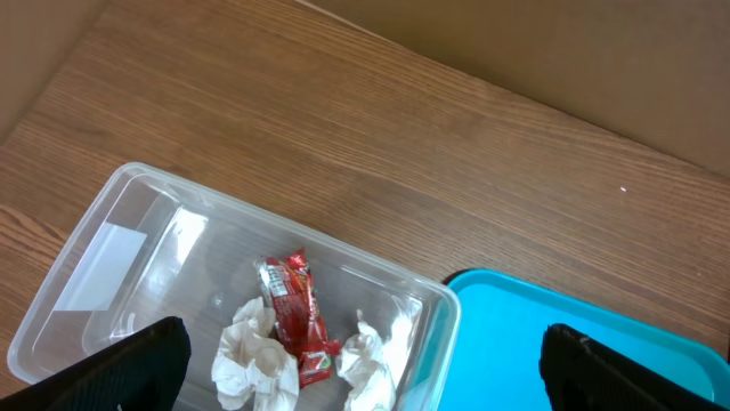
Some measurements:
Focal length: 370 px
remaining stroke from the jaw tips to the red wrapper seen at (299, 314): 7.9 inches
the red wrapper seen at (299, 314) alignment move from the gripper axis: 2.5 inches to the left, then 6.9 inches down
